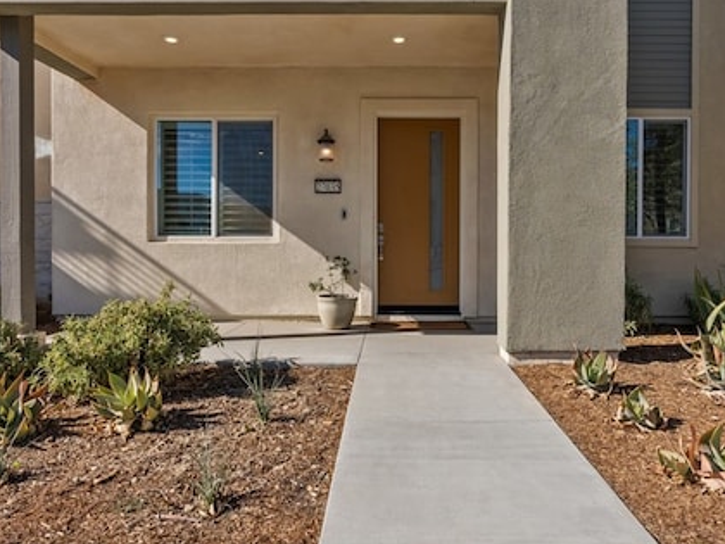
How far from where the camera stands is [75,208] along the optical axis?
27.5 ft

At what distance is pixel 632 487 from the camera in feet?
11.4

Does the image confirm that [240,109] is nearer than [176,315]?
No

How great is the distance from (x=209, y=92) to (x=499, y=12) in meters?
4.15

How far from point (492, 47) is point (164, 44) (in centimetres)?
394

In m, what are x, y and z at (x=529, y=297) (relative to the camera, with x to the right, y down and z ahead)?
(1.57, 0.24, 5.77)

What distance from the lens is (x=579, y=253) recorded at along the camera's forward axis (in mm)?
5708

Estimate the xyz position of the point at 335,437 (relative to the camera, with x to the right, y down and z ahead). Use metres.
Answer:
(-0.18, 1.12, 4.24)

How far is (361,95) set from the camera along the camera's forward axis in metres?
8.25

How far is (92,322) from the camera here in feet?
16.8

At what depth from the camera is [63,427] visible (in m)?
4.47

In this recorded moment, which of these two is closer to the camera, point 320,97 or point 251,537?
point 251,537

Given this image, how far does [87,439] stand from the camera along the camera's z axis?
4.25 metres

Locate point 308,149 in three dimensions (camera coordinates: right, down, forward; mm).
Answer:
(-731, -1662, 8322)

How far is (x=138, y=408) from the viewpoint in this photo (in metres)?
4.31

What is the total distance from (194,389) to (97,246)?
3996 millimetres

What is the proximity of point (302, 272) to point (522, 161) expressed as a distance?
12.2 feet

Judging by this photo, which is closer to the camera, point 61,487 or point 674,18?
point 61,487

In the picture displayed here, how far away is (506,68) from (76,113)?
19.1ft

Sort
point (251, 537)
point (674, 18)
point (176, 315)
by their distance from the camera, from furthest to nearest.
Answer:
point (674, 18) → point (176, 315) → point (251, 537)

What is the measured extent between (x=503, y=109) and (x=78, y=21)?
4567mm

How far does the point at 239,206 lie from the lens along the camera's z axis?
8474mm

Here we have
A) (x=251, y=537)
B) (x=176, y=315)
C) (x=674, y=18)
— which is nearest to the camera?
(x=251, y=537)
